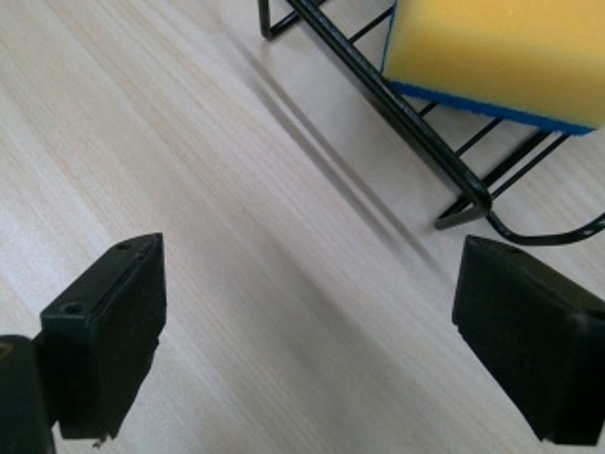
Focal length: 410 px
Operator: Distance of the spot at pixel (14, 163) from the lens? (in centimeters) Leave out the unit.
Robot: 15.6
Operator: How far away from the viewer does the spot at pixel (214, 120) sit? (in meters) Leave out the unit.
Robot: 0.166
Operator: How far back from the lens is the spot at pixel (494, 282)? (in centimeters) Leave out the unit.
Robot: 8.6
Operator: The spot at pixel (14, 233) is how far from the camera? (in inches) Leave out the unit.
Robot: 6.0
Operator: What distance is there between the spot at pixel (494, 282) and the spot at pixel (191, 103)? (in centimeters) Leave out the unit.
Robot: 13.2
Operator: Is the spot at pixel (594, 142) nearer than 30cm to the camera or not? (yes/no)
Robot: yes
